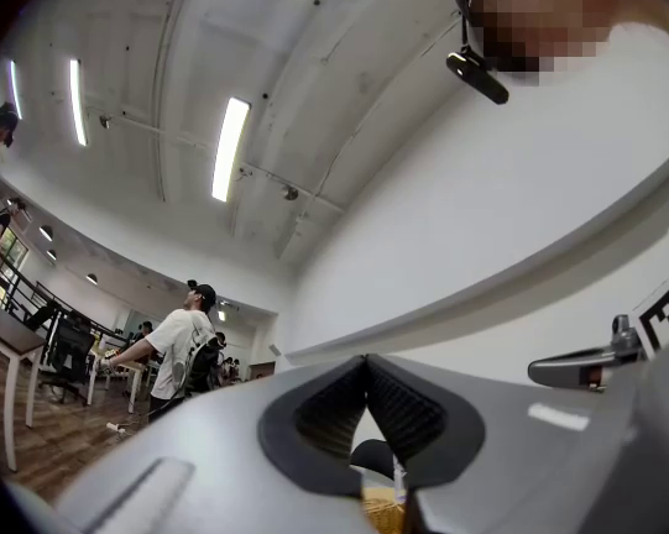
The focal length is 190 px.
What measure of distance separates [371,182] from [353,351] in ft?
5.595

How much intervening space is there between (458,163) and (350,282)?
115.9 cm

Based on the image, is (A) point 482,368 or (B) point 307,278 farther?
(B) point 307,278

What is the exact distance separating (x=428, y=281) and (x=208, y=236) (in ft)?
10.923

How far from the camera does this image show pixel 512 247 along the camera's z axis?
1.677 ft

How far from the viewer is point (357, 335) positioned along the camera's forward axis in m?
1.303

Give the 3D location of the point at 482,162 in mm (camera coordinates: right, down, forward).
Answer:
(759, -557, 715)

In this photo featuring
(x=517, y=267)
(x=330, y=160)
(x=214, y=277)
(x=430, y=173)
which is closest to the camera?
(x=517, y=267)

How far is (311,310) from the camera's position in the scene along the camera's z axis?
214.2 centimetres

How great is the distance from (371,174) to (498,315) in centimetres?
181.2

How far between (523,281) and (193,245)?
3.738 m

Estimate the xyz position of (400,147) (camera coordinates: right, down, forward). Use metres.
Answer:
(0.630, -1.206, 1.601)

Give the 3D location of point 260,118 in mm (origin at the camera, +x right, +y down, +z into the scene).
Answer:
(-858, -1630, 1689)

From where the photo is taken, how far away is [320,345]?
66.83 inches

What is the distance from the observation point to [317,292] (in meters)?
2.155

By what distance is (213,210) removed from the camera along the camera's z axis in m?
2.827

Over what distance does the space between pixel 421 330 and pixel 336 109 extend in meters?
2.071

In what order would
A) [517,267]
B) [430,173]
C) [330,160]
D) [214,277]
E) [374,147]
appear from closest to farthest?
[517,267], [430,173], [374,147], [330,160], [214,277]

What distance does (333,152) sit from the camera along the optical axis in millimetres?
1907

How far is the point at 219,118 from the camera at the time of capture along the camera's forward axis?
5.487 feet

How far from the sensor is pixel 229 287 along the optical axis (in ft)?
8.893

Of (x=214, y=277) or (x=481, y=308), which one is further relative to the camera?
(x=214, y=277)
